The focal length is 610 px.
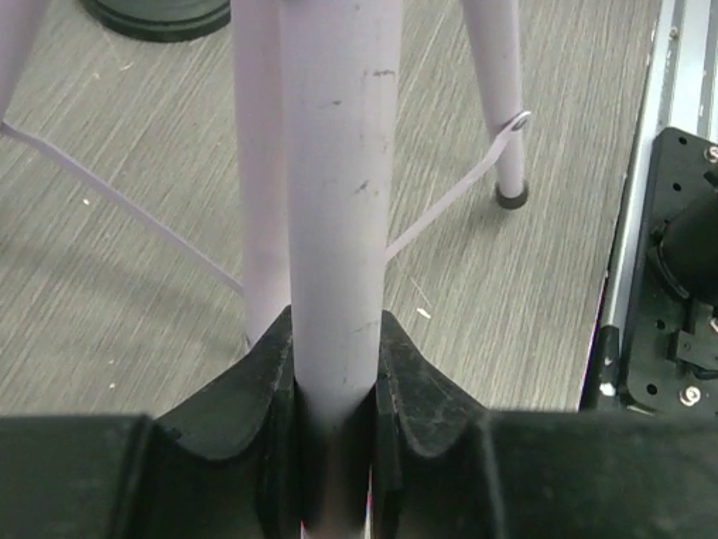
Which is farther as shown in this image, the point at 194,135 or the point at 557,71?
the point at 557,71

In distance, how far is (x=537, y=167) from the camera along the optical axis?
0.394m

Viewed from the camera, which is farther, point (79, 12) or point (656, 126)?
point (656, 126)

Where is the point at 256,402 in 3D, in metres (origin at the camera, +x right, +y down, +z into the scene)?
(-0.014, 0.019, 0.086)

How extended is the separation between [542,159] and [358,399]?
33.4 centimetres

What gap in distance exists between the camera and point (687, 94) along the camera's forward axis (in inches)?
17.49

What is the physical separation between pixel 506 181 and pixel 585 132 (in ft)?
0.322

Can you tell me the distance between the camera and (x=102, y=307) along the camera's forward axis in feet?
1.012

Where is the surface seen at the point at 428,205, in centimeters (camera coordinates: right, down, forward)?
(4.2, -3.8, 36.7)

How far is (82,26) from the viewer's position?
14.72 inches

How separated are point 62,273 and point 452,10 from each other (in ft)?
1.042

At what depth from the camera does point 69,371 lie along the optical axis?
29.4 cm

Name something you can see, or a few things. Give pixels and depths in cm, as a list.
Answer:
- music rack pole [339,188]: 8.0 cm

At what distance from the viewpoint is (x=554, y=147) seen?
40.3 cm

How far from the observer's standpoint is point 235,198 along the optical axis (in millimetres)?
346

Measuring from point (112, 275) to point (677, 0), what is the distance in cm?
47.8

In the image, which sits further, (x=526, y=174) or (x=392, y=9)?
(x=526, y=174)

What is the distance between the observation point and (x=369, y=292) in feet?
0.296
